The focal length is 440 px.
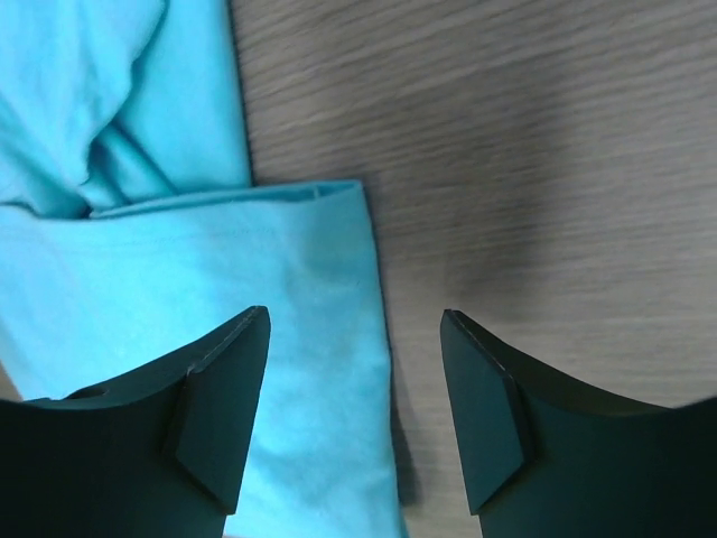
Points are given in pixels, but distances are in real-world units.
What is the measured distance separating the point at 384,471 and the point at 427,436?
0.93 inches

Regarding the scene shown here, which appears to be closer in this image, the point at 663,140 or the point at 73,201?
the point at 663,140

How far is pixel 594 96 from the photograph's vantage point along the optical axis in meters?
0.12

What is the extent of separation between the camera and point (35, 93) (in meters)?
0.16

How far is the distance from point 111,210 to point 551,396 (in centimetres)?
17.6

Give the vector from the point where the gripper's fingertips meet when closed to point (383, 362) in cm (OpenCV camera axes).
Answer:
(1.2, 1.9, 2.5)

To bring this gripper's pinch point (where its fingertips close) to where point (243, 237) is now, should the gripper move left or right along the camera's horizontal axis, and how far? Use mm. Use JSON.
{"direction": "left", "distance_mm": 42}

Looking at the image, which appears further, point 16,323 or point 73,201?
point 16,323

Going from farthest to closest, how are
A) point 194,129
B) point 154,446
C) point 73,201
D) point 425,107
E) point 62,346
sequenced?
point 62,346
point 73,201
point 194,129
point 425,107
point 154,446

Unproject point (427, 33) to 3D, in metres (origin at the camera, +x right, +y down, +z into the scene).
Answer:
(0.019, -0.068, 0.126)

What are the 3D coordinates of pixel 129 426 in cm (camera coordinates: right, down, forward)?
(-3.3, 2.3, 6.3)

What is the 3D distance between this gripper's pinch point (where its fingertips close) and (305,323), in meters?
0.03

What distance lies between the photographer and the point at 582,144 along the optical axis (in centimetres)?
12.3

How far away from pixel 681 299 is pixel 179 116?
0.576 feet

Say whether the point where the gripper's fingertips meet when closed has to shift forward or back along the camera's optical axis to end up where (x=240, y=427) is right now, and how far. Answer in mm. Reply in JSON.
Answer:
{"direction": "back", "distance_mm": 30}

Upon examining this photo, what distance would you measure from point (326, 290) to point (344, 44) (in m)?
0.09

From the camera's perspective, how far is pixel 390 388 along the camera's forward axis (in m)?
0.18

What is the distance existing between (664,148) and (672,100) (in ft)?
0.04

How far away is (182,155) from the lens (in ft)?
0.54

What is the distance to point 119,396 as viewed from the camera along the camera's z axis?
7.3 cm

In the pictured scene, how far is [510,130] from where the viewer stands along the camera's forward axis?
128 mm

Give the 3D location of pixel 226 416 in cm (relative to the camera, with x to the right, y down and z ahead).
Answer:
(-3.3, 3.6, 10.7)

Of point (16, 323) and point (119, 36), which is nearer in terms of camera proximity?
point (119, 36)

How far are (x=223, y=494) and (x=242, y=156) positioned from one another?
110 millimetres

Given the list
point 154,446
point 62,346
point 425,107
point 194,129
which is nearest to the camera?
point 154,446

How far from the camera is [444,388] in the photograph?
17.4 cm

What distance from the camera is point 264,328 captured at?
0.15 metres
